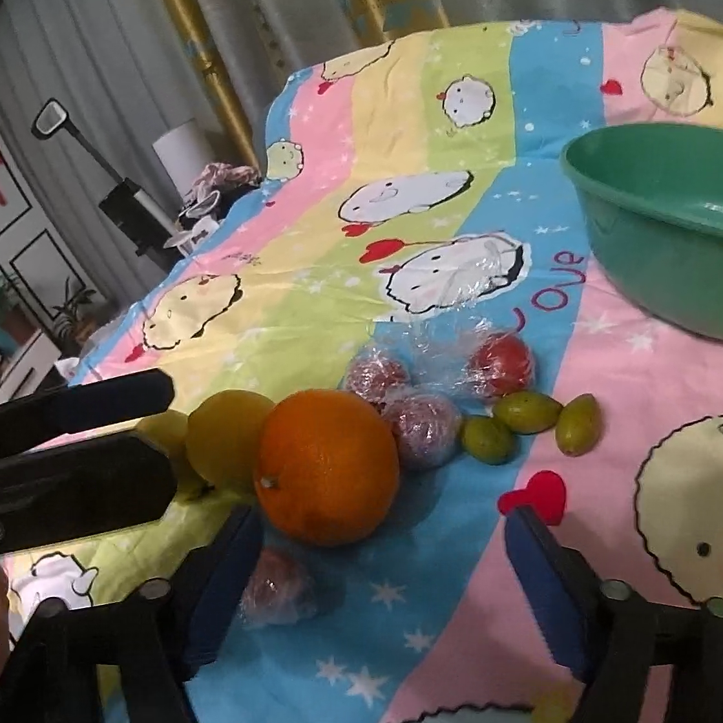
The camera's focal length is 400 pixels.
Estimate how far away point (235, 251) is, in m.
0.473
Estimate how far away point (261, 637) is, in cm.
14.1
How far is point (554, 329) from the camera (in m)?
0.206
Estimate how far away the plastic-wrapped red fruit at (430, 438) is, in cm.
17.1
